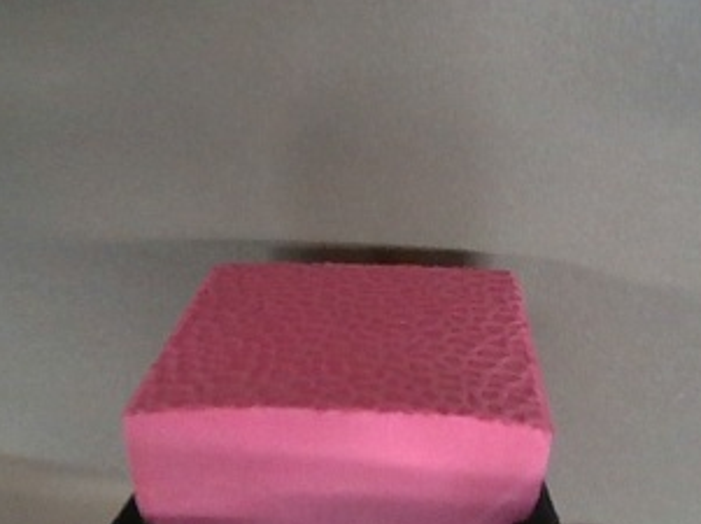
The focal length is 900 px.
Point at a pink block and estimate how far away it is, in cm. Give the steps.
Location: (341, 425)
Endpoints: (136, 484), (541, 484)
Span in pixels = 541 − 136 = 405 px
True span ≈ 5.8 cm
Depth = focal length × true span ÷ span in pixels = 900 × 5.8 ÷ 405 = 12.9 cm
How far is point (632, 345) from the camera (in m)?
0.195
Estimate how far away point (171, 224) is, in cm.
19.3
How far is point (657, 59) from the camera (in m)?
0.177
